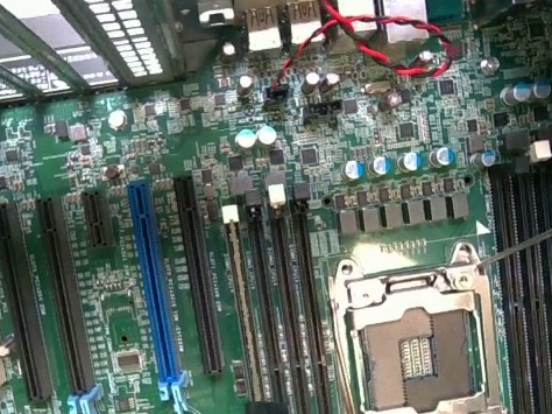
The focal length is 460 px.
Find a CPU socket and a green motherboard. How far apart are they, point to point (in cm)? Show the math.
CPU socket: pixel (416, 353), depth ≈ 21.9 cm
Green motherboard: pixel (56, 153), depth ≈ 20.8 cm
Gap in the image plane ≈ 19.3 cm
Depth gap = 21.9 - 20.8 = 1.1 cm
Straight-line distance = sqrt(gap in the image plane^2 + depth gap^2) = sqrt(19.3^2 + 1.1^2) = 19.3 cm
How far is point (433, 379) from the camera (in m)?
0.218
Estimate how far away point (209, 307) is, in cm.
20.6
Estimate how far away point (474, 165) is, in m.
0.211
